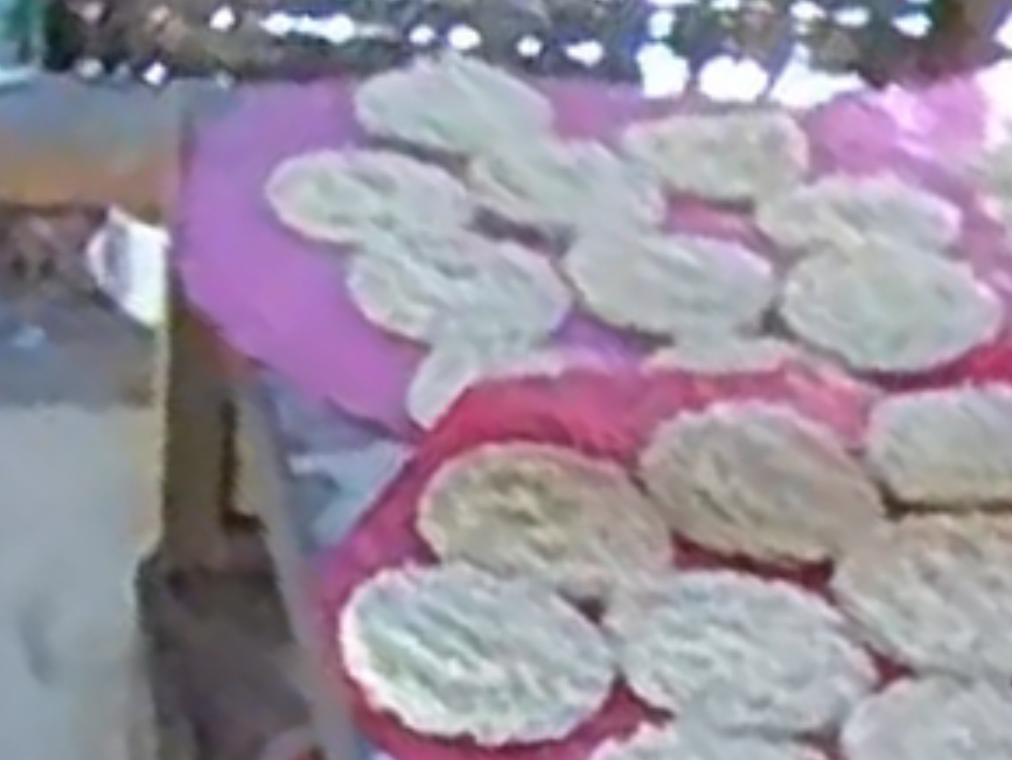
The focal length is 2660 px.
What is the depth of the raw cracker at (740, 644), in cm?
81.6
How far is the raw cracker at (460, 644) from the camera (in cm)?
79.8
